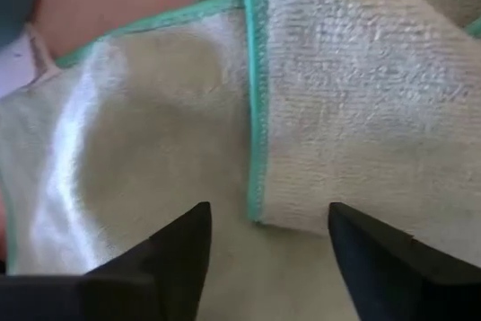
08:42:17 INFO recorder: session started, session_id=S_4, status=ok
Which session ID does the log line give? The session ID in the log line is S_4.
hmm, the sage towel near (377, 116)... left of my hand or right? Right
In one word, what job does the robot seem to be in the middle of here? Folding
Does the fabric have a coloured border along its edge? Yes, a green-teal border runs along its edge.
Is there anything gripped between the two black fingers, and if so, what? Nothing that can be seen
